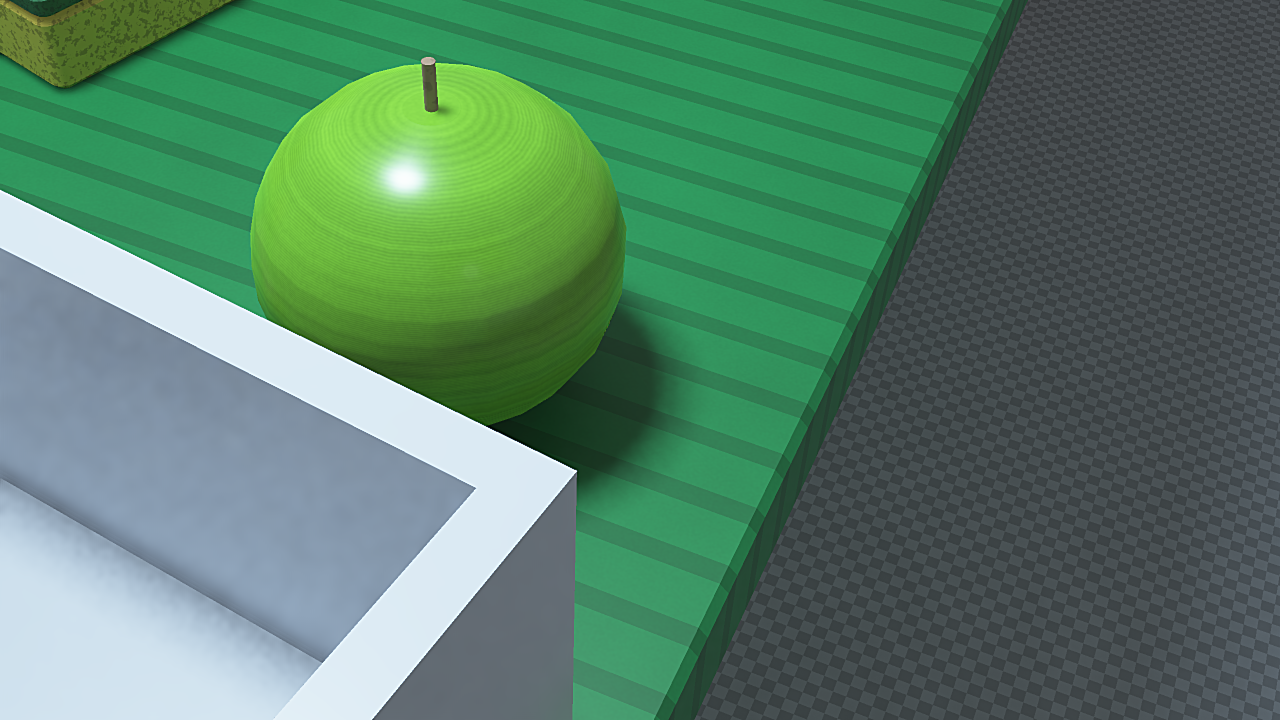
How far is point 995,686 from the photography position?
3.818 feet

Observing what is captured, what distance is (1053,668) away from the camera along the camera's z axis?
46.36 inches

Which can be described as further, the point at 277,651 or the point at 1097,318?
the point at 1097,318

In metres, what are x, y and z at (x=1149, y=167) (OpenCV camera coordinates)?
(0.556, -0.210, 1.634)

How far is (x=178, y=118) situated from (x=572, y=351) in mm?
152

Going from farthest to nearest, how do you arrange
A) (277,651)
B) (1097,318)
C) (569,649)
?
(1097,318) > (277,651) > (569,649)

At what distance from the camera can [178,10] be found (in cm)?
39.7

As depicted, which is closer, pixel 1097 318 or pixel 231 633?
pixel 231 633

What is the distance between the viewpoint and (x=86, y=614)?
26.9 centimetres

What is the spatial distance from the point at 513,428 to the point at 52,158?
0.143 m

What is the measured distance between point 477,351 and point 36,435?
0.263 ft

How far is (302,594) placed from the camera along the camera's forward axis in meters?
0.250

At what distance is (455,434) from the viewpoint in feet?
0.678

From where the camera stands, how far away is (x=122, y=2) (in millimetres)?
381

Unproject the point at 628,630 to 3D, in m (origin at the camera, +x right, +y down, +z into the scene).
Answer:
(-0.002, 0.050, 0.275)

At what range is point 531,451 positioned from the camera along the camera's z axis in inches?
8.08

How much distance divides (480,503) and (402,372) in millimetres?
76

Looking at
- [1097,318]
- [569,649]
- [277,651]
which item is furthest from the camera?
[1097,318]

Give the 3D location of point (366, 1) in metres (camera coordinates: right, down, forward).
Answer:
(-0.076, -0.100, 0.416)

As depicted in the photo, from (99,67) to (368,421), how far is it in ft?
0.724

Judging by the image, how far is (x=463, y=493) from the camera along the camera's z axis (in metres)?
0.203

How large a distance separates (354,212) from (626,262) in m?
0.096
